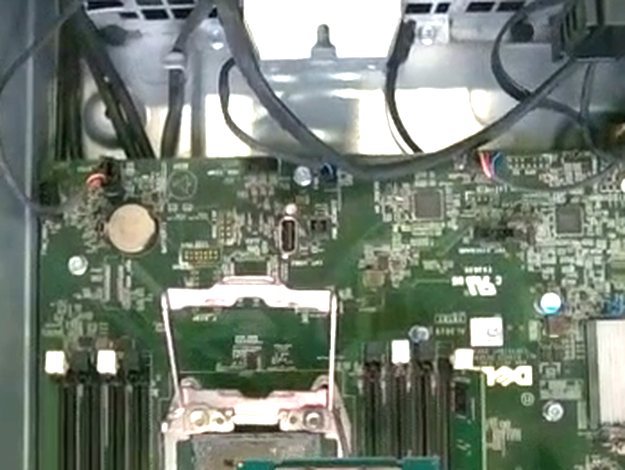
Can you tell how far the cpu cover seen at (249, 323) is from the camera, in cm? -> 29.2cm
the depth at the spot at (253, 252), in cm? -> 29.6cm
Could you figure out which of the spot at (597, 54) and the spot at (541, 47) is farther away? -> the spot at (541, 47)
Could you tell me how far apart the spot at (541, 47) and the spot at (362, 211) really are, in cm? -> 11.2cm
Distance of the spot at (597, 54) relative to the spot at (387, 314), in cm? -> 12.4cm
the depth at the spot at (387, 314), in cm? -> 29.2cm
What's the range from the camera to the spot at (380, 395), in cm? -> 28.4cm
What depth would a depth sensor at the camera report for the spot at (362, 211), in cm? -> 29.8cm
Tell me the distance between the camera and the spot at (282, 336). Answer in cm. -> 29.1cm
